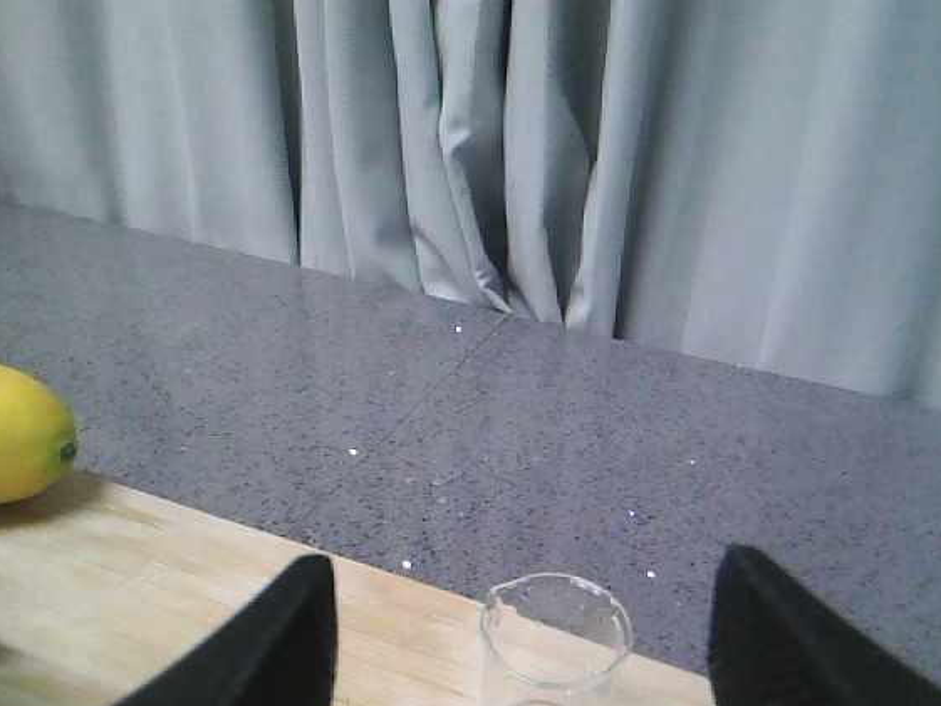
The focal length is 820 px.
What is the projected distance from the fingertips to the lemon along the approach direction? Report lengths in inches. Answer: In the gripper's forward direction, the gap from the tips to the lemon measures 9.2 inches.
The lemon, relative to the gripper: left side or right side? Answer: To reach the lemon, the hand has to go left.
